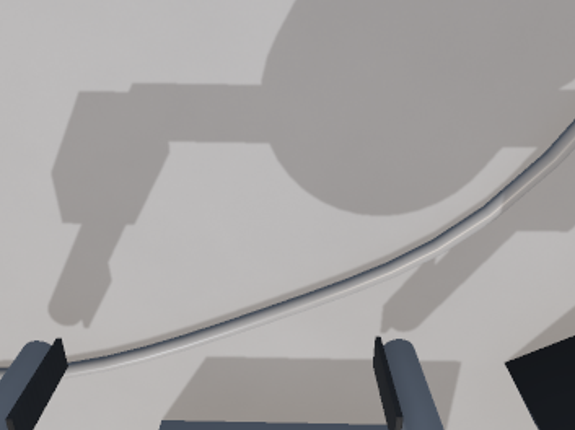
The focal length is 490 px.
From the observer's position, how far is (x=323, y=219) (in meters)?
0.150

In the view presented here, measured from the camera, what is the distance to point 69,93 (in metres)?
0.134

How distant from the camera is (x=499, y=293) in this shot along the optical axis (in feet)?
0.533

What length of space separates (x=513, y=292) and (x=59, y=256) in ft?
0.484

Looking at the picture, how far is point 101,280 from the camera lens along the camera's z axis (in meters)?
0.161

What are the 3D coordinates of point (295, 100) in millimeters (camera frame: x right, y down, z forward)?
(2, -31, 134)

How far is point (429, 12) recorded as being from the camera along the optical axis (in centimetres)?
12.4

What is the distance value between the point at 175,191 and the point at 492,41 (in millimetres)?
96

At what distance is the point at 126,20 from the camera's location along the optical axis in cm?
12.5

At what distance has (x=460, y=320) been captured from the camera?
0.549ft

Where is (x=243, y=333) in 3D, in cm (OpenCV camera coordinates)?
(-1.5, 4.1, 17.0)

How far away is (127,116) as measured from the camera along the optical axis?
0.136 metres

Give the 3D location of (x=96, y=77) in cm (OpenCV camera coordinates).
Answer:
(-5.1, -3.7, 13.2)

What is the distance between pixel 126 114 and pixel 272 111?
0.041 meters

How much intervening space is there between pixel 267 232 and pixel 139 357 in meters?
0.064

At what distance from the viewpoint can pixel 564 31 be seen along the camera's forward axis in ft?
0.412

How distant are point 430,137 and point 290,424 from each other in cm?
12.0
